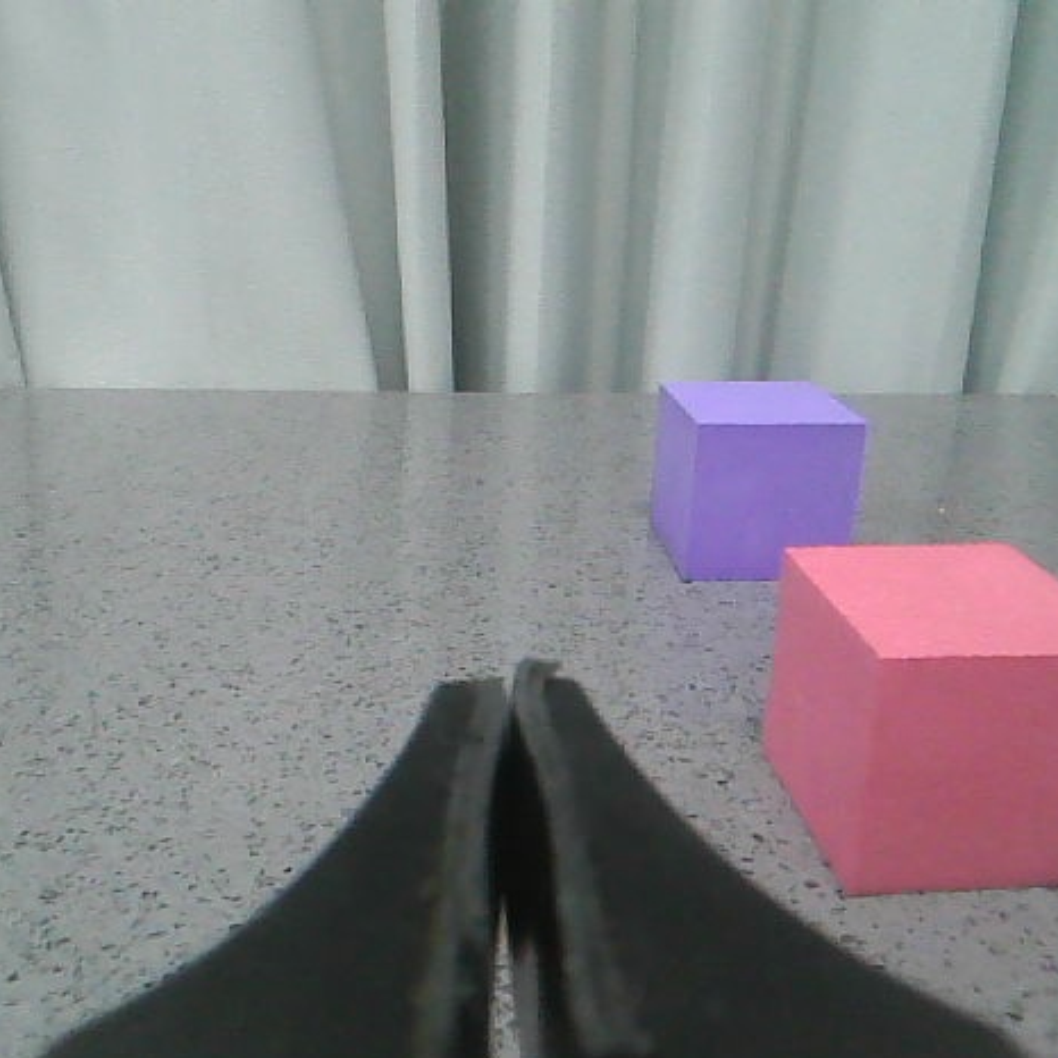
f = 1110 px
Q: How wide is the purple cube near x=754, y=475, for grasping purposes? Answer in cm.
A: 7.8
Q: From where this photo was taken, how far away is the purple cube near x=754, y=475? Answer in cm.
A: 39.1
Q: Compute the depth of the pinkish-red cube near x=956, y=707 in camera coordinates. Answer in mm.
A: 233
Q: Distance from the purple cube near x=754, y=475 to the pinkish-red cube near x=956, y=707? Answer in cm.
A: 16.7
